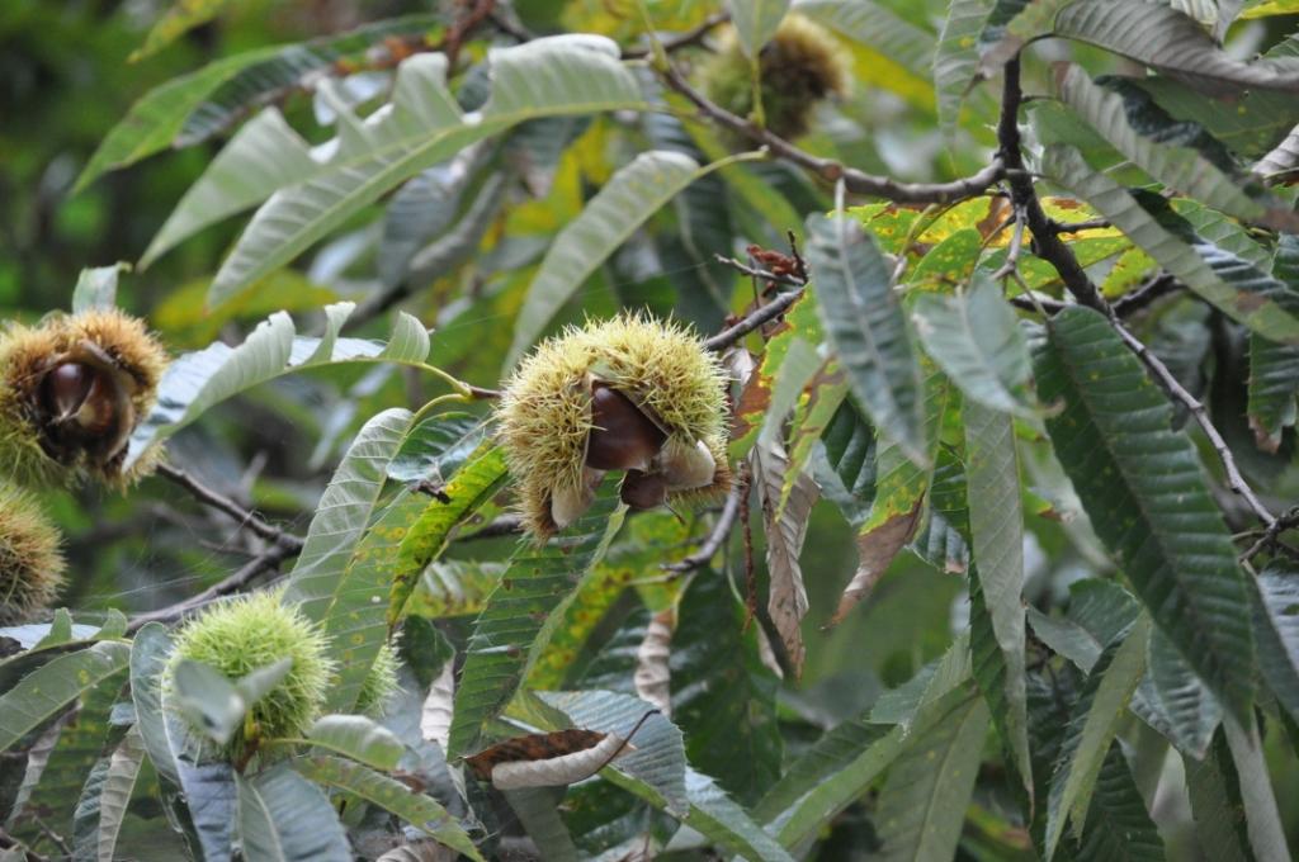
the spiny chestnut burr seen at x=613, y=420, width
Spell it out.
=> Three inches
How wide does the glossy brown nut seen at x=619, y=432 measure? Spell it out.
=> One inch
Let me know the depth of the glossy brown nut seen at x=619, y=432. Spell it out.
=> Twenty-two inches
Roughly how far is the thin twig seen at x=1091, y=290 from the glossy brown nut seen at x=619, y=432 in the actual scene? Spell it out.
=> Six inches
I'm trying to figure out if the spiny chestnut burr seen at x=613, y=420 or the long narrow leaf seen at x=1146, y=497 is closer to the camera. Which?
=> The long narrow leaf
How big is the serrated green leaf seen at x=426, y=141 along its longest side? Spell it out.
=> Five inches
